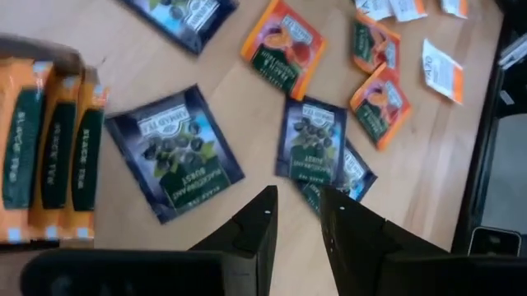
Sliding a ruler held flat across the picture from its top edge downward, which of the dark sachet at column 167, row 135 or the orange sachet at column 284, row 46 does the ruler reach first?
the orange sachet
Once the image is turned upside down by a half-turn rotation, is the orange sachet at column 284, row 46 on the right or left of the dark sachet at column 167, row 135?
left
To keep a tool well away from the orange sachet at column 284, row 46, on which side of the dark sachet at column 167, row 135 should it wait, left or right in the image?
left
